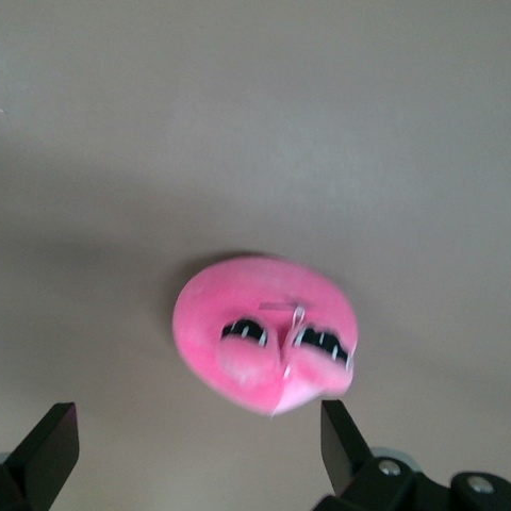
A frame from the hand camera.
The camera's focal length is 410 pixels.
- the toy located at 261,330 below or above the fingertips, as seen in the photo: above
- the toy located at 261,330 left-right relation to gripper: right
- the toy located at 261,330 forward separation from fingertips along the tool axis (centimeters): 14.5
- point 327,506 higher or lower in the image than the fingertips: lower
